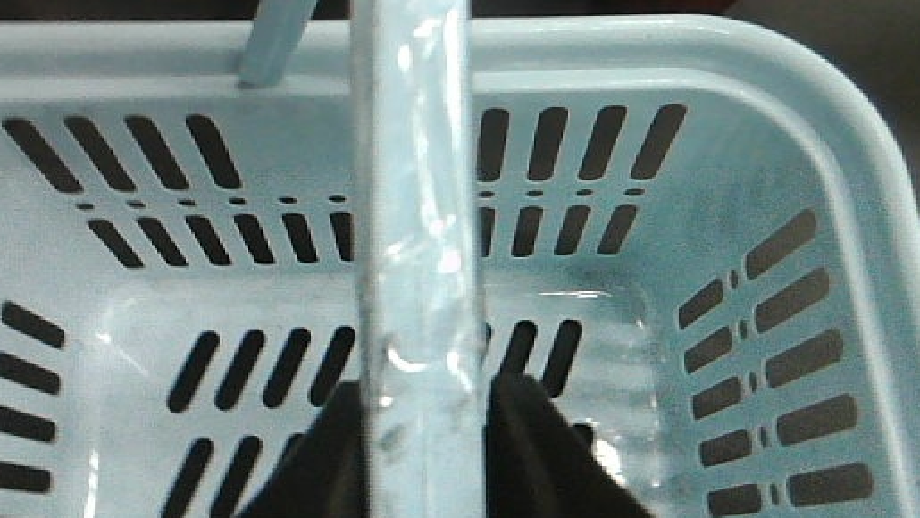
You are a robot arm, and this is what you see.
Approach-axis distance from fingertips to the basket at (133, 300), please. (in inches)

Approx. 8.2 inches.

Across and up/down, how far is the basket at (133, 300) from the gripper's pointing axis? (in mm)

Shift 113 millimeters left and 83 millimeters down.

